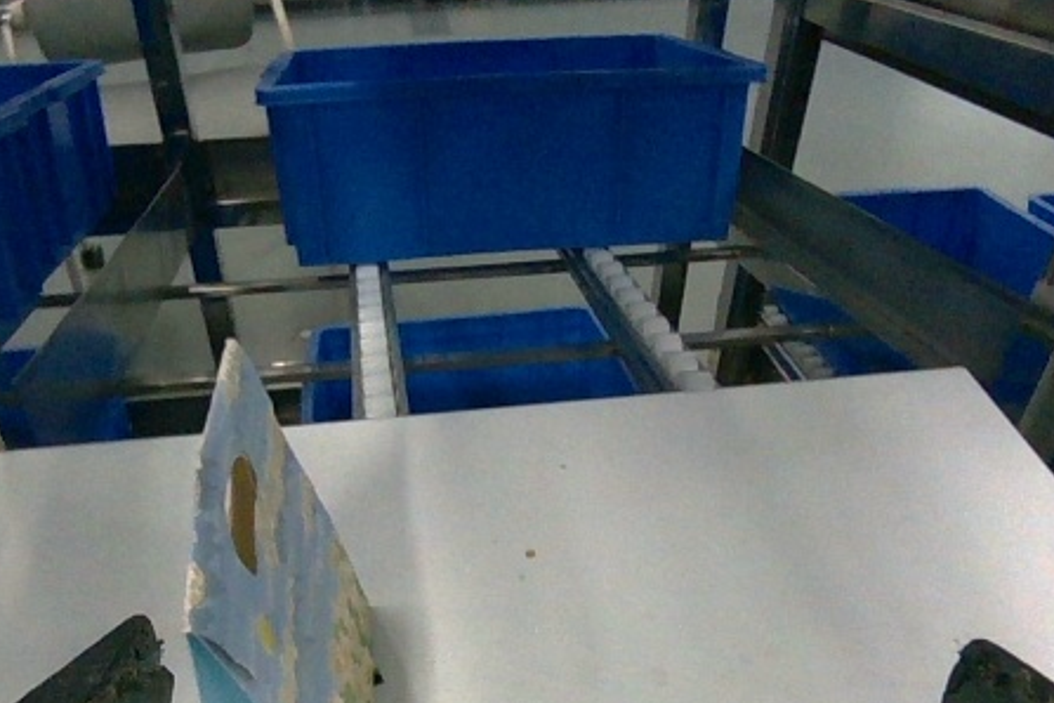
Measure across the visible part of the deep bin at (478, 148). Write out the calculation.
True size ≈ 43.5 cm
Edges: (275, 160), (739, 133)
Size in pixels = √((739 − 275)² + (160 − 133)²) = 465 px
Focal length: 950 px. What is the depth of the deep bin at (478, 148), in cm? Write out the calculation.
Depth = focal length × true size ÷ size in pixels = 950 × 43.5 ÷ 465 = 88.9 cm
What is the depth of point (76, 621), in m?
0.432
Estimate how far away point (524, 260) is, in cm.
105.4
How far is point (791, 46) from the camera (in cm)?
105.1
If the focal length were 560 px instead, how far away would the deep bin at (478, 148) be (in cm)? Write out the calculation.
Depth = focal length × true size ÷ size in pixels = 560 × 43.5 ÷ 465 = 52.4 cm
